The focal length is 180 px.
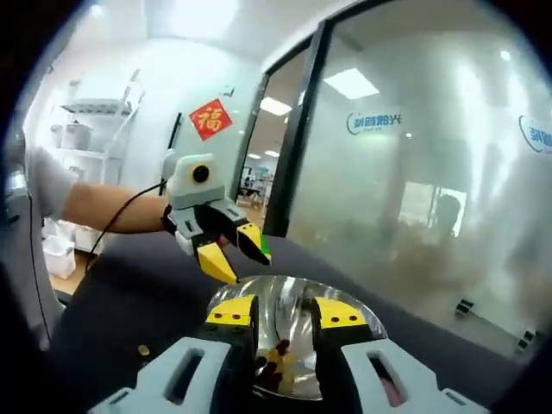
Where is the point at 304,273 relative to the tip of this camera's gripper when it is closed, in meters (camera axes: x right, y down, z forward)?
(0.049, 0.123, 0.376)

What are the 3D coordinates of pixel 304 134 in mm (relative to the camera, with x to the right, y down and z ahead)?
(108, -402, 889)

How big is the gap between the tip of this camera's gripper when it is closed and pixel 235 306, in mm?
55

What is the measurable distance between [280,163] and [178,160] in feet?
2.542

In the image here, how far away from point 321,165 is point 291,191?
0.739 feet

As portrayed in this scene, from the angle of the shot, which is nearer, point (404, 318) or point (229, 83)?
point (404, 318)

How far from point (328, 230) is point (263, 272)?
1.122ft

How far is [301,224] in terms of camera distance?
845mm

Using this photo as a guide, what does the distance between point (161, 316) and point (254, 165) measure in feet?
6.014

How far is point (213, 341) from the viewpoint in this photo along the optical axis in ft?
0.178

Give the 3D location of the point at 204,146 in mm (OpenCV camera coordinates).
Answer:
(-767, -645, 1586)

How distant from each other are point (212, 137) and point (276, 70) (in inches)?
39.38

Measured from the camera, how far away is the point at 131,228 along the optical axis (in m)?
0.245

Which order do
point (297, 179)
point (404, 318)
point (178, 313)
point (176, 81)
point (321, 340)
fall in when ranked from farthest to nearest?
point (176, 81)
point (297, 179)
point (404, 318)
point (178, 313)
point (321, 340)

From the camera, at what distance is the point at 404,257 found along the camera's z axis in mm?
419

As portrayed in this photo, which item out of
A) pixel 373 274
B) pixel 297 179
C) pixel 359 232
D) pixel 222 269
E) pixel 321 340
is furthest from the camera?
pixel 297 179

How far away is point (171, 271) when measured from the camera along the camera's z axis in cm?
32.6

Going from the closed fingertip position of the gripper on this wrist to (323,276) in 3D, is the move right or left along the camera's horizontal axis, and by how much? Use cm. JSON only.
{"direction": "right", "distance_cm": 11.1}

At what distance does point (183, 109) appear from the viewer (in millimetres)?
1428

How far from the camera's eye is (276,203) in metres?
0.931

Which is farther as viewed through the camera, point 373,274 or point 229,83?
point 229,83

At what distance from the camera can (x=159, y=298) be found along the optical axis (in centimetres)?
23.0

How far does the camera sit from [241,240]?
202 mm

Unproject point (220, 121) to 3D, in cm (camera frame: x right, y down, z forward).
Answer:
(-62.7, -90.6, 158.0)

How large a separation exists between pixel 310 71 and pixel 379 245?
987 millimetres

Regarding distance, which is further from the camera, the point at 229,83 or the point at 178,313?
the point at 229,83

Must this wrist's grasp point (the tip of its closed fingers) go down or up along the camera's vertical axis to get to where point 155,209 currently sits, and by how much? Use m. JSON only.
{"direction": "up", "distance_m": 0.060}
